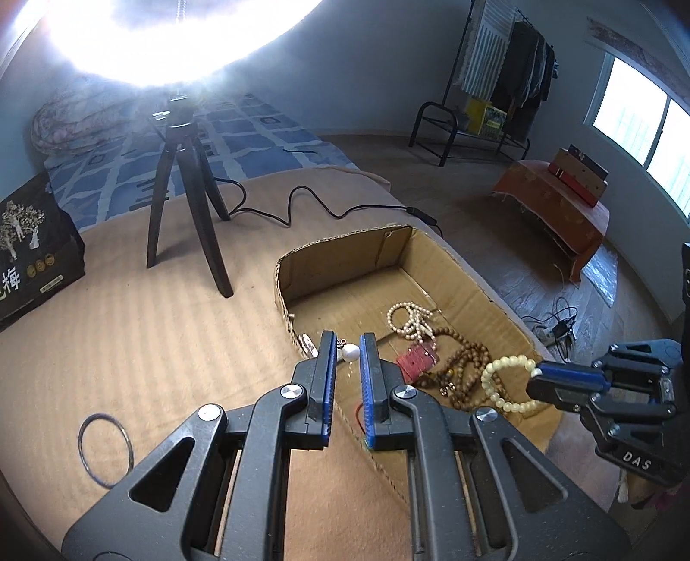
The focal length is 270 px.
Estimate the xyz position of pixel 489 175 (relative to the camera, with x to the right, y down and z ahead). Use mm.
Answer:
(1069, -718, 1680)

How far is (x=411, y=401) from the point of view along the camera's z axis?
0.073 m

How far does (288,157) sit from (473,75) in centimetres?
157.9

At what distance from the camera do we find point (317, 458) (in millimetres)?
166

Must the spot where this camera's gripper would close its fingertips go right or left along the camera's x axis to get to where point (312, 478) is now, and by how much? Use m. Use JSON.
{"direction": "left", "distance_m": 0.025}

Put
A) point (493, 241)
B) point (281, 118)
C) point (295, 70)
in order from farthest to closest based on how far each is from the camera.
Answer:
point (295, 70), point (493, 241), point (281, 118)

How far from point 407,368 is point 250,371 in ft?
0.431

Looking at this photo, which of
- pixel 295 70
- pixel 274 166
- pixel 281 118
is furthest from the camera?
pixel 295 70

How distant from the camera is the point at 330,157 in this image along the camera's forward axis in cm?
55.9

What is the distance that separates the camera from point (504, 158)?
2299 mm

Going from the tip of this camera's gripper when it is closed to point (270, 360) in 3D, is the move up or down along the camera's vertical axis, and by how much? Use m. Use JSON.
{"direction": "down", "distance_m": 0.043}

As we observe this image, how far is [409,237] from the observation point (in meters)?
0.294

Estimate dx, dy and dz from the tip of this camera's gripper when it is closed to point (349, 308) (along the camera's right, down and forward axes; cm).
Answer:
(0.3, 0.2, 13.3)

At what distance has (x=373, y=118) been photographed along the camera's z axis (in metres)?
1.665

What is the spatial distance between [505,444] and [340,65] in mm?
1788

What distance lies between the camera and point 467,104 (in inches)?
60.81

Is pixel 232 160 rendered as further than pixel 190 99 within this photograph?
Yes

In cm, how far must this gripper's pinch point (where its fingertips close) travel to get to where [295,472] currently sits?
12.4

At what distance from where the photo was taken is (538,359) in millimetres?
187

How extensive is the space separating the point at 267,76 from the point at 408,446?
1614mm

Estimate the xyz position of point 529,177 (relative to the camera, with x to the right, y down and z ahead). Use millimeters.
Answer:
(1007, -519, 1134)

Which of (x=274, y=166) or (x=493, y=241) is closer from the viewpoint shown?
(x=274, y=166)

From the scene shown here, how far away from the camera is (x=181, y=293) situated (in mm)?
246

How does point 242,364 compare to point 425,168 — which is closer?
point 242,364

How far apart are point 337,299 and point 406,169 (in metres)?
1.324

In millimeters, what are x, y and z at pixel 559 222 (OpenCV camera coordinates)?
(1138, -265, 1056)

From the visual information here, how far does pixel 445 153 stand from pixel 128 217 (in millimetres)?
1675
